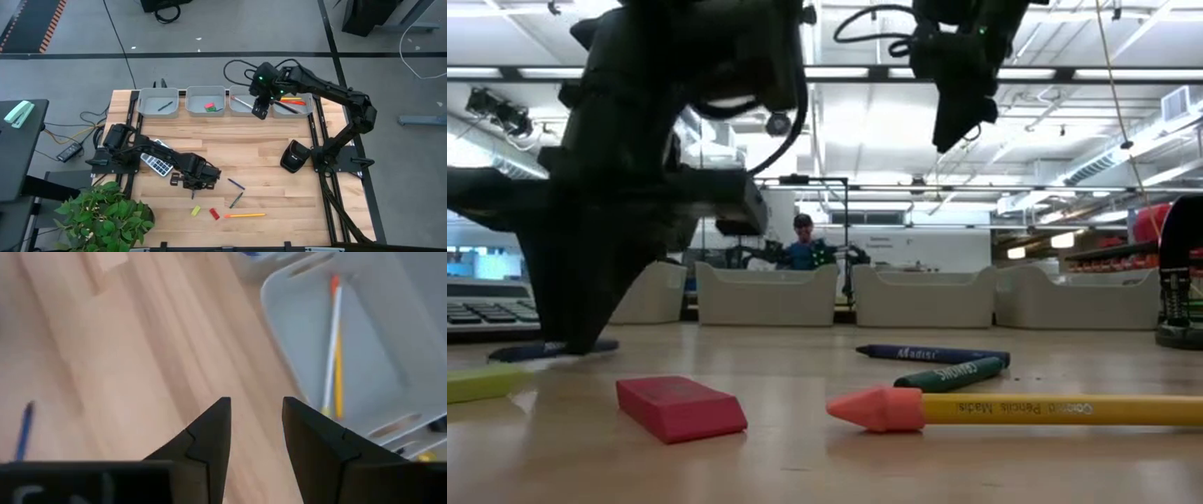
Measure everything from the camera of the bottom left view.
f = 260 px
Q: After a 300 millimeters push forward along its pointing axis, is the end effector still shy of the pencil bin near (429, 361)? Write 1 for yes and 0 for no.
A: 0
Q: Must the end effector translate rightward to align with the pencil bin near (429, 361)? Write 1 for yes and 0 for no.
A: 1
